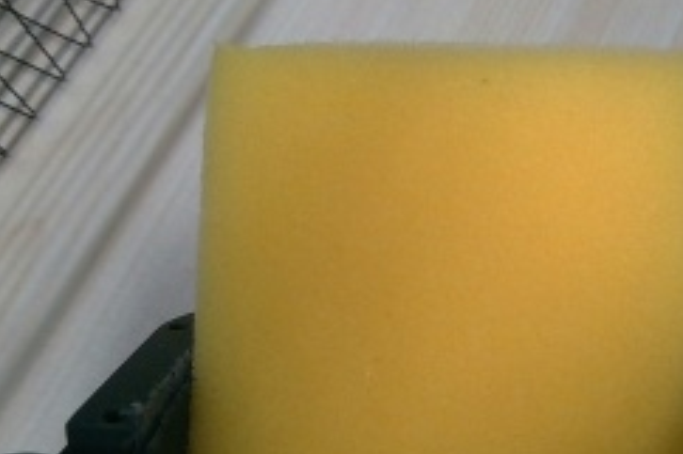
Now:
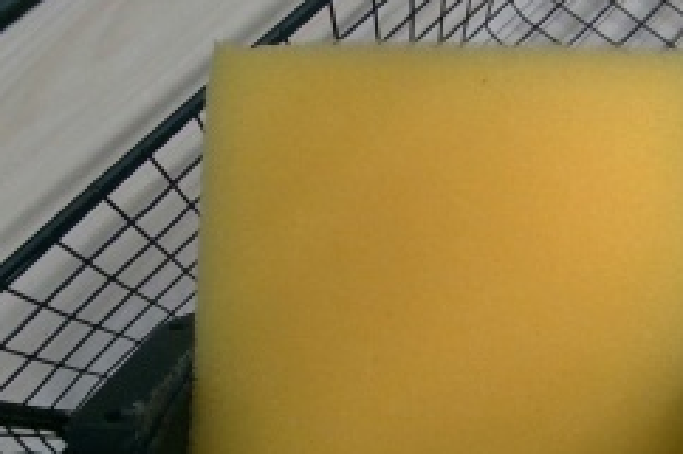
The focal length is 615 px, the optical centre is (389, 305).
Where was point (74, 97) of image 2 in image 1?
out of view
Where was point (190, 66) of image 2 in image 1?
out of view
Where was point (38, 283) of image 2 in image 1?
out of view
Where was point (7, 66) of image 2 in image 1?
out of view
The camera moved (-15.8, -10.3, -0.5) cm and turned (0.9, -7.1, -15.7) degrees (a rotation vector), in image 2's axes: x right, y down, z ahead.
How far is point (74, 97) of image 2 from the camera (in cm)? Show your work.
Same point in image 1: out of view, so can't triangulate
Estimated depth ≈ 21.1 cm
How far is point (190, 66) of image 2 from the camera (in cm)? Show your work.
Same point in image 1: out of view, so can't triangulate
Estimated depth ≈ 21.3 cm
